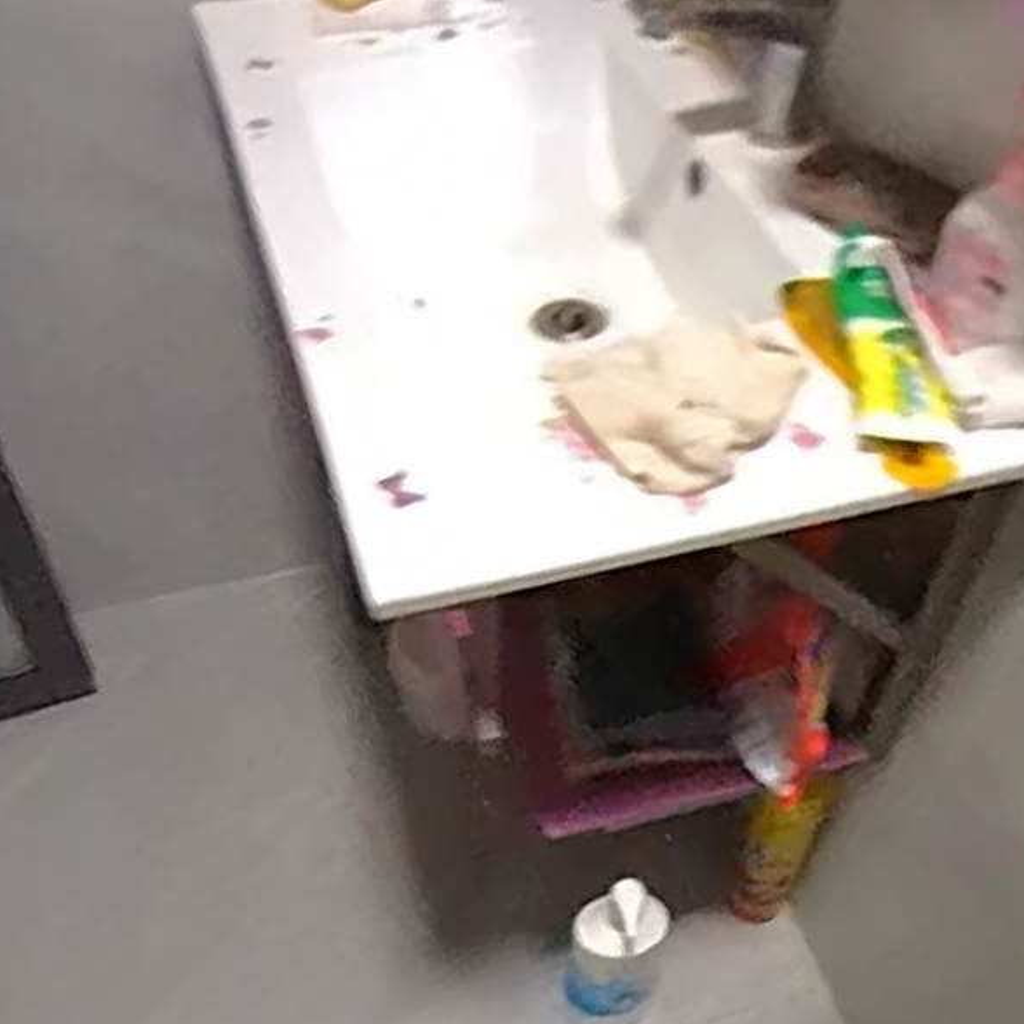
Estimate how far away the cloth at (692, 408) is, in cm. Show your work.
Opposite edges: (543, 377), (806, 377)
Physical size ≈ 16.1 cm
Size in pixels = 806 - 543 = 263 px
Focal length ≈ 1160 px
Distance from the camera = focal length × physical size / size in pixels = 1160 × 16.1 / 263 = 71.0 cm
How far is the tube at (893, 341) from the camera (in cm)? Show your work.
Opposite edges: (869, 235), (912, 444)
Physical size ≈ 13.5 cm
Size in pixels = √((912 - 869)² + (444 - 235)²) = 213 px
Distance from the camera = focal length × physical size / size in pixels = 1160 × 13.5 / 213 = 73.5 cm
